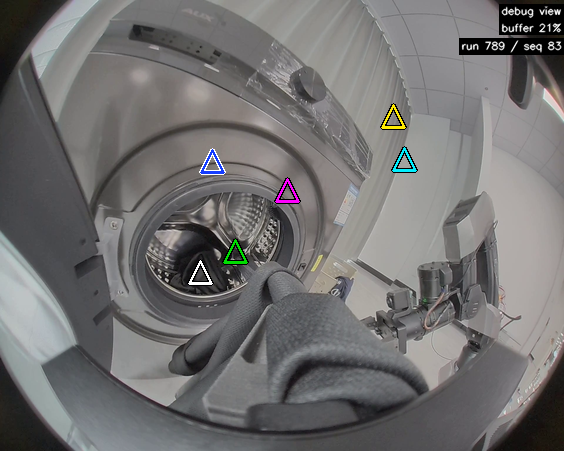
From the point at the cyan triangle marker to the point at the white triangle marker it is 298.8 cm.
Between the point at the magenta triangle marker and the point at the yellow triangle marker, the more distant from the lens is the point at the yellow triangle marker.
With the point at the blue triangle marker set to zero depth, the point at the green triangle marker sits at 42.6 cm.
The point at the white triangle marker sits 39.8 cm from the camera.
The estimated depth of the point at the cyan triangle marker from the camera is 196.5 cm.
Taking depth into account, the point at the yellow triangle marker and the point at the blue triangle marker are 232.5 cm apart.
